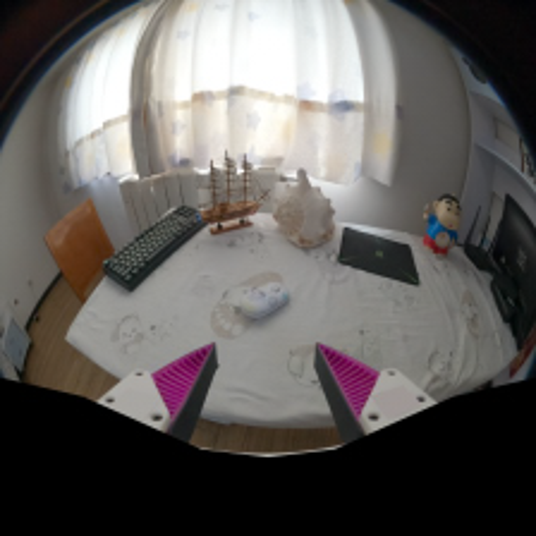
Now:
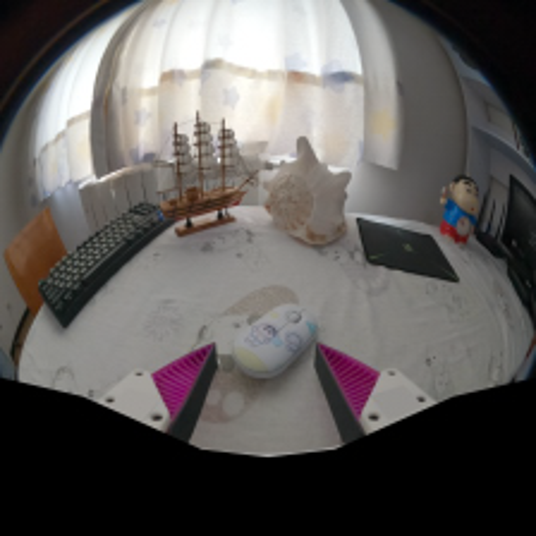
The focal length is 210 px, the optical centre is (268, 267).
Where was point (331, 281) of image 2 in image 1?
[307, 272]
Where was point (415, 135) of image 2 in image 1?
[412, 153]
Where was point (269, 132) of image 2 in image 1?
[284, 150]
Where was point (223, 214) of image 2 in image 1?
[244, 220]
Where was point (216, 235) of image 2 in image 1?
[238, 235]
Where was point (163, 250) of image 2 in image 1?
[202, 243]
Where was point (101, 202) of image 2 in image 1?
[141, 196]
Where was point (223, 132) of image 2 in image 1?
[245, 164]
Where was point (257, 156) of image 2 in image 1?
[274, 170]
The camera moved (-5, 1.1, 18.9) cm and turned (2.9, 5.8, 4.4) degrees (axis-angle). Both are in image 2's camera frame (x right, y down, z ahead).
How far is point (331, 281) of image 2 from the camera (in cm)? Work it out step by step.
Same point in image 1: (307, 272)
Lens distortion: small
Without the rotation = (307, 272) rotated by (-2.9, -5.8, -4.4) degrees = (286, 280)
Disparity in x = 286 - 331 = -45 px
Pixels from centre = 286 - 268 = 18 px
Depth = (focal length * move right - pixels from centre * move ahead) / disparity = (210 * (-5) - 18 * 18.9) / (-45) = (-1050 - 340.2) / (-45) = -1390.2 / (-45) = 30.9 cm
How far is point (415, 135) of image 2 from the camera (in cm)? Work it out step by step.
Same point in image 1: (412, 153)
Lens distortion: too large to triangulate
Estimated depth ≈ 50.8 cm
